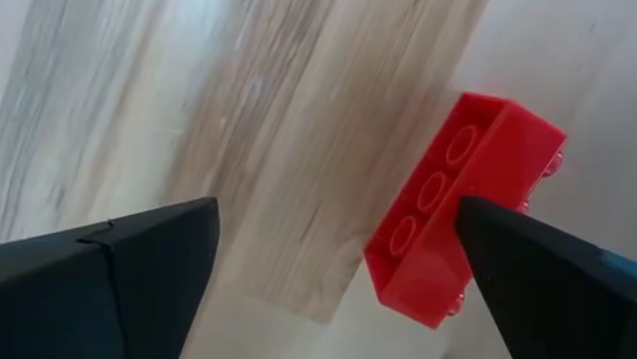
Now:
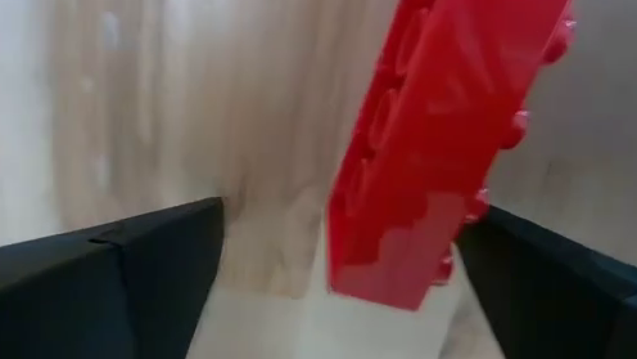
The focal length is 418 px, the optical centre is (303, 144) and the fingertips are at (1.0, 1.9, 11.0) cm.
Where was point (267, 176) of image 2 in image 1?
[331, 218]
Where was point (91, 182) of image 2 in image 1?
[195, 192]
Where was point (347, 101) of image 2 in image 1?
[403, 175]
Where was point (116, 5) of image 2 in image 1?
[266, 73]
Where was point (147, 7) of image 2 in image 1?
[287, 79]
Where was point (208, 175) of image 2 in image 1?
[287, 207]
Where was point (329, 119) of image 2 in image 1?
[388, 186]
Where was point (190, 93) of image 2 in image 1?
[295, 144]
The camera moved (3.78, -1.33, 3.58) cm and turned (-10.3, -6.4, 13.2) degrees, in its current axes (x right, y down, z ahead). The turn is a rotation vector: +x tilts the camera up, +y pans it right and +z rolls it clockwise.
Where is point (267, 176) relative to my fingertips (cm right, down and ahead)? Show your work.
Same point in image 1: (331, 218)
Lens distortion: small
With the camera's turn undone = (331, 218) rotated by (10.3, 6.4, -13.2) degrees = (385, 130)
Disparity in x = 385 - 267 = 118 px
Pixels from centre = 385 - 303 = 82 px
Depth = (focal length * move right - pixels from centre * move ahead) / disparity = (418 * 3.78 - 82 * 3.58) / 118 = (1580.04 - 293.56) / 118 = 1286.48 / 118 = 10.9 cm
Right of the camera = (x - centre x) * depth / focal length = (267 - 303) * 10.9 / 418 = -0.9 cm
Down from the camera = (y - centre y) * depth / focal length = (176 - 144) * 10.9 / 418 = 0.8 cm
From the fingertips = (right, down, depth) - fingertips = (-0.9, 0.8, 10.9) - (1.0, 1.9, 11.0) = (-1.9, -1.1, -0.1) cm
Between the fingers? maybe
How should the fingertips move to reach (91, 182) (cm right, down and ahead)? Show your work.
Same point in image 1: (195, 192)
Lens distortion: small
With the camera's turn undone = (195, 192) rotated by (10.3, 6.4, -13.2) degrees = (249, 134)
Disparity in x = 249 - 91 = 158 px
Pixels from centre = 249 - 303 = -54 px
Depth = (focal length * move right - pixels from centre * move ahead) / disparity = (418 * 3.78 - (-54) * 3.58) / 158 = (1580.04 - (-193.32)) / 158 = 1773.36 / 158 = 11.2 cm
Right of the camera = (x - centre x) * depth / focal length = (91 - 303) * 11.2 / 418 = -5.7 cm
Down from the camera = (y - centre y) * depth / focal length = (182 - 144) * 11.2 / 418 = 1.0 cm
From the fingertips = (right, down, depth) - fingertips = (-5.7, 1.0, 11.2) - (1.0, 1.9, 11.0) = (-6.7, -0.9, 0.2) cm
Between the fingers? no
